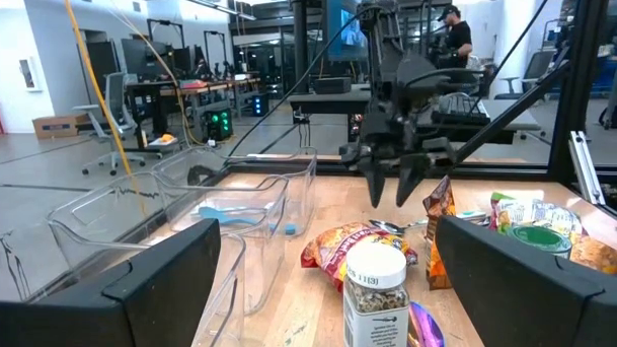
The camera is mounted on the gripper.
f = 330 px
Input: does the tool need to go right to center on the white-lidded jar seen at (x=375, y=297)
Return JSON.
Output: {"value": true}
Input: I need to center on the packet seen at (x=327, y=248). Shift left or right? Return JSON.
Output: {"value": "right"}
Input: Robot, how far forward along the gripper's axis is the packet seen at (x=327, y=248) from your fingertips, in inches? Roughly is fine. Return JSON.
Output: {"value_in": 10}
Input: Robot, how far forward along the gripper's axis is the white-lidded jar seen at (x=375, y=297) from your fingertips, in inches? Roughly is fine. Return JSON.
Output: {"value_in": 4}
